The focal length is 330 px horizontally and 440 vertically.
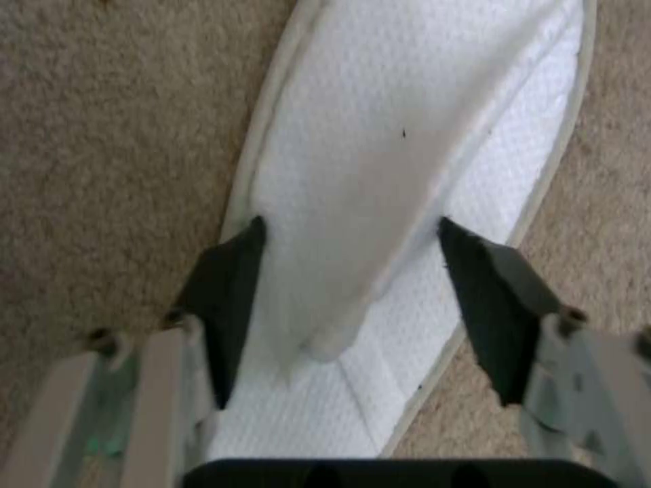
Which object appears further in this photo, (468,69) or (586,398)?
(468,69)

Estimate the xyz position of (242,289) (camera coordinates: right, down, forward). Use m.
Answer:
(-0.026, 0.010, 0.099)

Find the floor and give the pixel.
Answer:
[102,170]

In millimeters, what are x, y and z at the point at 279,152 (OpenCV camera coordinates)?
(-18, -27, 127)

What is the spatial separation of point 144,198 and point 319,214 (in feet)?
0.230

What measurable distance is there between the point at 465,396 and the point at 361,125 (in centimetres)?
10.8

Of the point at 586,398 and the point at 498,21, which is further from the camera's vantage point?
the point at 498,21

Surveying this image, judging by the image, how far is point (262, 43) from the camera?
128mm

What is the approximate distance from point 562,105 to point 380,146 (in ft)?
0.262

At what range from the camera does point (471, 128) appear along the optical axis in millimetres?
124

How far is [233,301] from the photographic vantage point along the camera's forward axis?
0.092 m

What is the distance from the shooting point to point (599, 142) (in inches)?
5.60

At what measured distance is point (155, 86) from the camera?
124mm

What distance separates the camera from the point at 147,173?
5.06 inches

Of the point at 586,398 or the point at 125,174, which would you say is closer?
the point at 586,398

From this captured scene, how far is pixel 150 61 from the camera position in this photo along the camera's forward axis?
122 millimetres

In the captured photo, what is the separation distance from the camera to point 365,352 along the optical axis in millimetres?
145

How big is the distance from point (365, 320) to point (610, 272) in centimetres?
11.8
